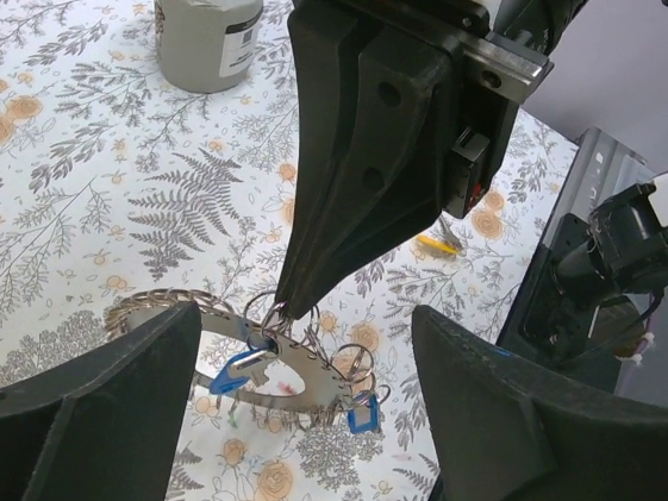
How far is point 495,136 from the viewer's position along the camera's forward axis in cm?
16.5

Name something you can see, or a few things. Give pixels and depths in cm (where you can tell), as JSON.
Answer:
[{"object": "grey cylindrical roll", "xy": [208, 20], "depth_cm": 44.5}, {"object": "shiny silver round keyring", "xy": [320, 379]}]

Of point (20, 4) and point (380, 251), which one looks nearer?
point (380, 251)

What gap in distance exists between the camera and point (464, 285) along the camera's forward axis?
505 mm

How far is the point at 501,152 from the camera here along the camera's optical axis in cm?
17.9

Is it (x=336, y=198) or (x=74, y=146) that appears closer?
(x=336, y=198)

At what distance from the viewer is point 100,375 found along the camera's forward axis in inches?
3.32

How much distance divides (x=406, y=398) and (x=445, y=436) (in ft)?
1.074

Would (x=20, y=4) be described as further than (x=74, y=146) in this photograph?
Yes

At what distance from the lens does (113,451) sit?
0.271 ft

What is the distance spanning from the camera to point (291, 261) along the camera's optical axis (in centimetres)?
19.0

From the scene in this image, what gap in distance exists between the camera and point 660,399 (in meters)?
0.510

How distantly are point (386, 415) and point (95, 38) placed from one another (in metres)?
0.513

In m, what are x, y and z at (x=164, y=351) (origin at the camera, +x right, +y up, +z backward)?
(-0.042, -0.025, -0.112)

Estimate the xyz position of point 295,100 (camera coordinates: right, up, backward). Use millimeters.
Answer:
(-46, 180, -562)

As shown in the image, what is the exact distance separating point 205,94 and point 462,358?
1.645 ft

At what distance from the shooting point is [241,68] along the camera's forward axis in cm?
52.4

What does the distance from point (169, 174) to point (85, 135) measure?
0.093 m
